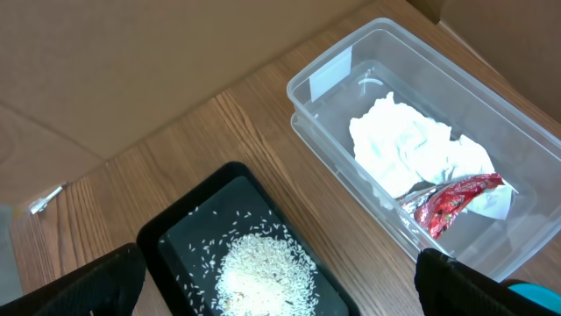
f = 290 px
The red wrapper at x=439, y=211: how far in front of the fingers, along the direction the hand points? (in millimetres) 229 millimetres forward.
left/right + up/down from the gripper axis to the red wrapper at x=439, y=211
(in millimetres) To line the gripper up with the red wrapper at x=439, y=211 in its own frame, it should move 204 millimetres right and 149 millimetres down.
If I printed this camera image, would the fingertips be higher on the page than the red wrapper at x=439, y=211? No.
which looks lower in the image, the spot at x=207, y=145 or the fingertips In the image, the fingertips appear lower than the spot at x=207, y=145.
